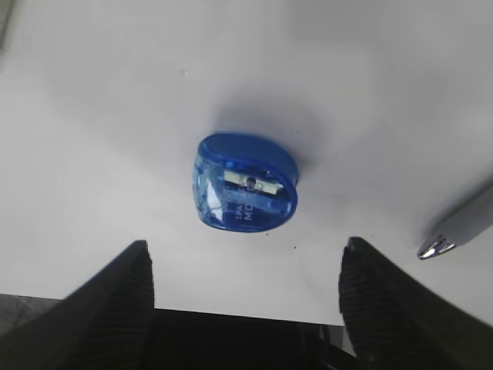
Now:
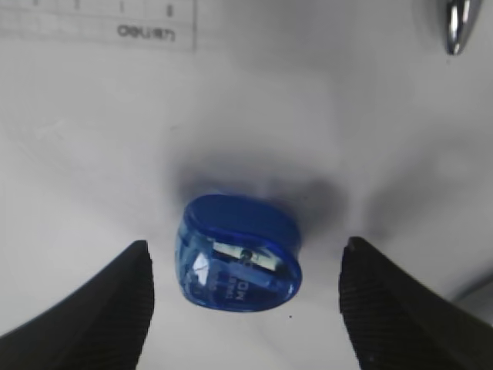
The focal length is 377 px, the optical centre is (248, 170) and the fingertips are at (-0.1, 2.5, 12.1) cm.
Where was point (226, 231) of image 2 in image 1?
[234, 158]
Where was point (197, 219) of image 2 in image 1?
[209, 149]
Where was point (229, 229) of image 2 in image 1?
[236, 156]
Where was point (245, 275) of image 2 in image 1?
[250, 200]
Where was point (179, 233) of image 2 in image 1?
[195, 165]
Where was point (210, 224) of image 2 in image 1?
[220, 152]
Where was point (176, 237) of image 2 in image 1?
[193, 170]
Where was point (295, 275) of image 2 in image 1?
[292, 196]
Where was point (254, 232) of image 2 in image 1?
[258, 159]
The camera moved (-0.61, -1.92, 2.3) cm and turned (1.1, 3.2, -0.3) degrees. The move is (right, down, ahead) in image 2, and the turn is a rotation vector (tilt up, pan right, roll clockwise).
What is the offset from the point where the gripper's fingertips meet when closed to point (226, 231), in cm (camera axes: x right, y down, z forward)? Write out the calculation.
In image 1: (234, 158)
Lens distortion: small
With the camera's turn undone = (234, 158) rotated by (-1.1, -3.2, 0.3) degrees = (213, 165)
Shift in y = 165 − 231 = -66 px
Pixels from centre = 165 − 170 = -5 px
Depth = (focal length × move down − pixels from centre × move ahead) ÷ shift = (377 × (-1.92) − (-5) × 2.3) ÷ (-66) = (-723.84 − (-11.5)) ÷ (-66) = -712.34 ÷ (-66) = 10.8 cm
Right of the camera = (x − centre x) × depth ÷ focal length = (226 − 248) × 10.8 ÷ 377 = -0.6 cm
Down from the camera = (y − centre y) × depth ÷ focal length = (231 − 170) × 10.8 ÷ 377 = 1.7 cm
From the fingertips = (right, down, depth) − fingertips = (-0.6, 1.7, 10.8) − (-0.1, 2.5, 12.1) = (-0.5, -0.8, -1.3) cm
Would closing now pinch that exact spot? maybe
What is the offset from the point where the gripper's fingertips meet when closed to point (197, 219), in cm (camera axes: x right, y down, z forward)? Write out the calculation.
In image 1: (209, 149)
Lens distortion: small
With the camera's turn undone = (209, 149) rotated by (-1.1, -3.2, 0.3) degrees = (188, 156)
Shift in y = 156 − 219 = -63 px
Pixels from centre = 156 − 170 = -14 px
Depth = (focal length × move down − pixels from centre × move ahead) ÷ shift = (377 × (-1.92) − (-14) × 2.3) ÷ (-63) = (-723.84 − (-32.2)) ÷ (-63) = -691.64 ÷ (-63) = 11.0 cm
Right of the camera = (x − centre x) × depth ÷ focal length = (197 − 248) × 11.0 ÷ 377 = -1.5 cm
Down from the camera = (y − centre y) × depth ÷ focal length = (219 − 170) × 11.0 ÷ 377 = 1.4 cm
From the fingertips = (right, down, depth) − fingertips = (-1.5, 1.4, 11.0) − (-0.1, 2.5, 12.1) = (-1.4, -1.1, -1.1) cm
Would closing now pinch that exact spot? maybe
